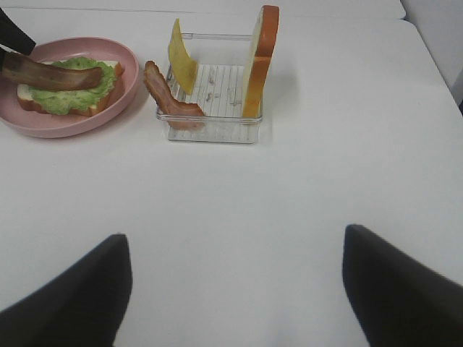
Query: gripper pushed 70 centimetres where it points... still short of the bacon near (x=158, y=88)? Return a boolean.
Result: False
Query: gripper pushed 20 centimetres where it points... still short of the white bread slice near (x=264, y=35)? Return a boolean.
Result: True
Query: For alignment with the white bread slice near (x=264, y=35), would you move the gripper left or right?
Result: right
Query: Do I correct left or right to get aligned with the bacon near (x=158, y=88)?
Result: left
